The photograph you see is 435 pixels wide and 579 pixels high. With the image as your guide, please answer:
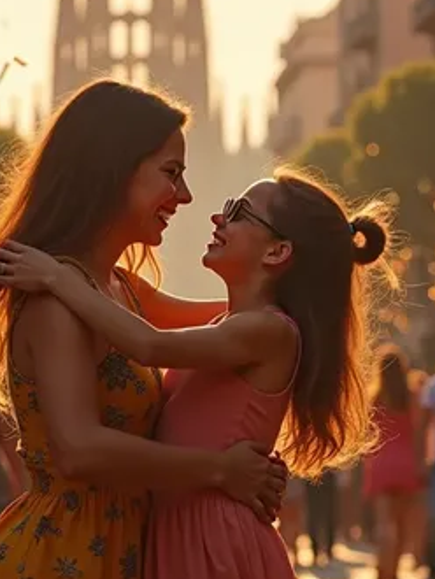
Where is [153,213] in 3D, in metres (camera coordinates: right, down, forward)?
(-0.12, -0.14, 4.92)

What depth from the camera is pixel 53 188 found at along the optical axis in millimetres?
4872

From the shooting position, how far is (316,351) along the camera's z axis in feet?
16.3

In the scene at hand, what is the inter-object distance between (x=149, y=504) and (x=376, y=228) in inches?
28.2

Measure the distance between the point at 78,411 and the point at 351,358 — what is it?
2.19 ft

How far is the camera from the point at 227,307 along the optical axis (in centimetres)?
552

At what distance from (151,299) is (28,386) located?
2.52 ft

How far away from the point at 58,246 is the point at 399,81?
2484 inches

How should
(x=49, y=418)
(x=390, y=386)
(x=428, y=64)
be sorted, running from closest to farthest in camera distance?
(x=49, y=418) → (x=390, y=386) → (x=428, y=64)

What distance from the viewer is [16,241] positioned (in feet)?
16.1

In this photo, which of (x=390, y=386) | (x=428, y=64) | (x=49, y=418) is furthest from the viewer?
(x=428, y=64)

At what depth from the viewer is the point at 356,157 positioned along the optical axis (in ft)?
229

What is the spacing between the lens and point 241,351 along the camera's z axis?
483 cm

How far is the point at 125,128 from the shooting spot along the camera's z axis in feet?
15.9

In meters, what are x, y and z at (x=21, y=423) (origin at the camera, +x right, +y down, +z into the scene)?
(-0.37, 0.25, 4.83)

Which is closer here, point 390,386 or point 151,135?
point 151,135

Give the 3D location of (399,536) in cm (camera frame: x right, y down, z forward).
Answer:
(147, 199, 2101)

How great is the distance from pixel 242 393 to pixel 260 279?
239 mm

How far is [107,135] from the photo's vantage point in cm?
484

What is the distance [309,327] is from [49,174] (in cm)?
58

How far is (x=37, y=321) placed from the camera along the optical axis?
475 cm

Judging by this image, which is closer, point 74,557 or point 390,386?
point 74,557

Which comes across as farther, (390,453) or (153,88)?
(390,453)
